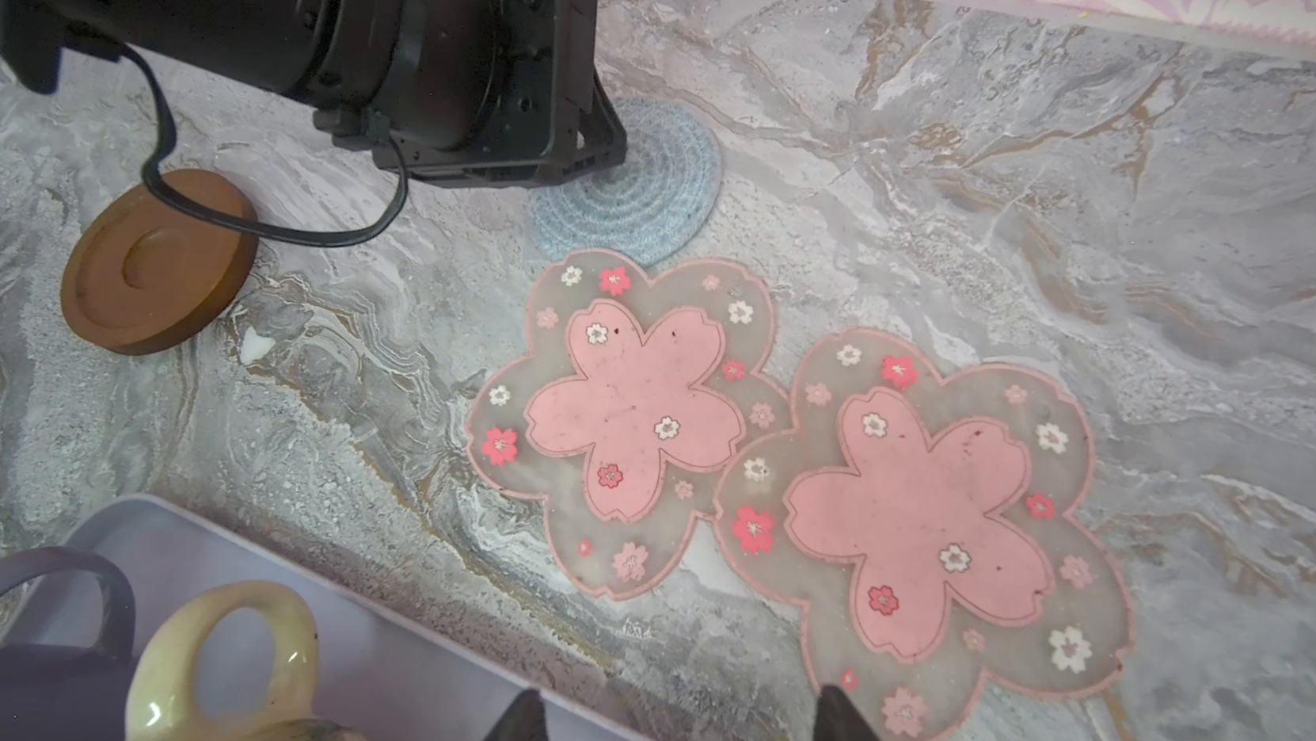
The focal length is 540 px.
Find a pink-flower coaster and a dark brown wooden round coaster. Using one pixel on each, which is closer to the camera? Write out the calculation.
Pink-flower coaster: pixel (895, 513), depth ≈ 21.6 cm
Dark brown wooden round coaster: pixel (157, 272), depth ≈ 30.5 cm
Compare the depths: 21.6 < 30.5
Closer to the camera: pink-flower coaster
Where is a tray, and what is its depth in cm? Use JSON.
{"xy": [405, 685], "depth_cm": 21.6}
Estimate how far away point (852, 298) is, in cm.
25.0
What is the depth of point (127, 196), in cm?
32.3
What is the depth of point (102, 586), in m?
0.210
